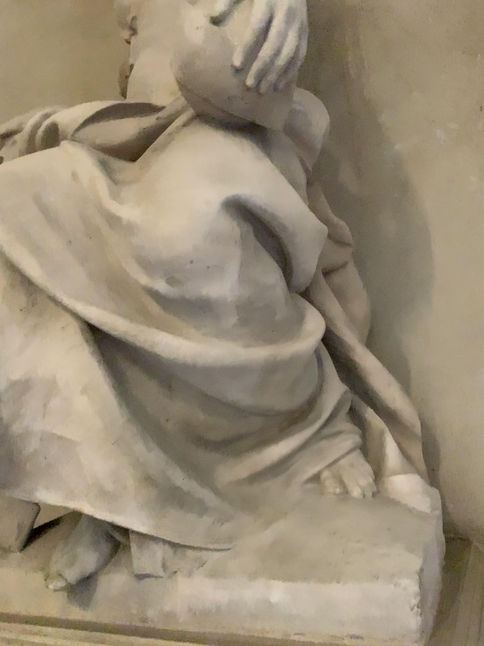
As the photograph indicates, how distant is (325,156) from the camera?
2.40m

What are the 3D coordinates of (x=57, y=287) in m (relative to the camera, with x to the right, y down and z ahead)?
(-0.44, -0.08, 1.29)

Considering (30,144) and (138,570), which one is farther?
(30,144)

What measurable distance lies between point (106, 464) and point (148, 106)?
1.07 metres

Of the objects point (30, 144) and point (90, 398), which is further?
point (30, 144)

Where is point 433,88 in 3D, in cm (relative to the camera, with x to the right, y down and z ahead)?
(73, -89, 206)

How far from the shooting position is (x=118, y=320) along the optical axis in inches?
51.3

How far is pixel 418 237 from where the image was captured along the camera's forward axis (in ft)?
6.86

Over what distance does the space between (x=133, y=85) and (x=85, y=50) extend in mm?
1167

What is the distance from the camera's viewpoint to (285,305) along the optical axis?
4.89ft

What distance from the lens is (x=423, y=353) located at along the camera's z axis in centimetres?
206

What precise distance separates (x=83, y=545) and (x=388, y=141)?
183 centimetres

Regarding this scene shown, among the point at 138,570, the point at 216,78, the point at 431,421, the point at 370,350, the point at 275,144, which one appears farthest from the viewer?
the point at 370,350

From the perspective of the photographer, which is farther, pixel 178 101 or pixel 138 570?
pixel 178 101

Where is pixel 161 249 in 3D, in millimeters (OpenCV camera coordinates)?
(-187, -163, 1238)

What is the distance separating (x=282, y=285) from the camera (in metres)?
1.49

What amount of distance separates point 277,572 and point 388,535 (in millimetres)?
282

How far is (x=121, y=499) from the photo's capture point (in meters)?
1.38

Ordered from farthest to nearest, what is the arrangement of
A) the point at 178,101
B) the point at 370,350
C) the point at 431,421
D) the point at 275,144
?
the point at 370,350 > the point at 431,421 > the point at 178,101 > the point at 275,144

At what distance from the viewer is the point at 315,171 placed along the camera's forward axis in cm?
236

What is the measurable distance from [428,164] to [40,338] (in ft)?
5.08

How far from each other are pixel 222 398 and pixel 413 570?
61 cm

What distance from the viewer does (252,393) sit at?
1457 millimetres
